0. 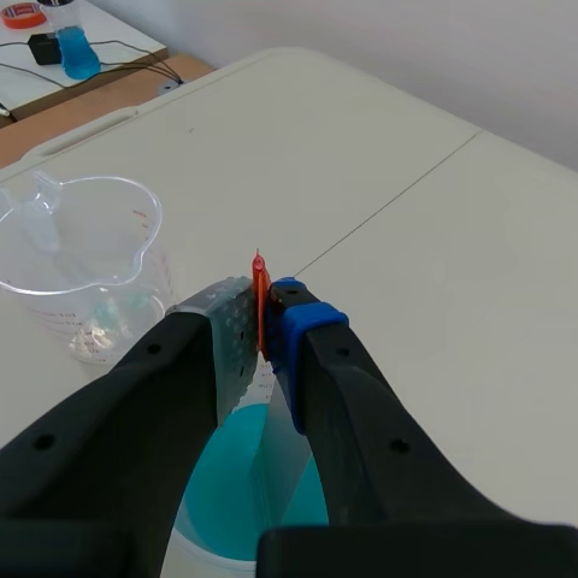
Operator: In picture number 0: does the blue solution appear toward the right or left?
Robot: left
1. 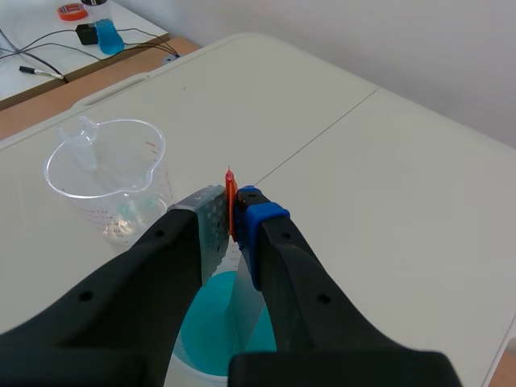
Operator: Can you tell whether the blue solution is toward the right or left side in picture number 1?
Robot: left
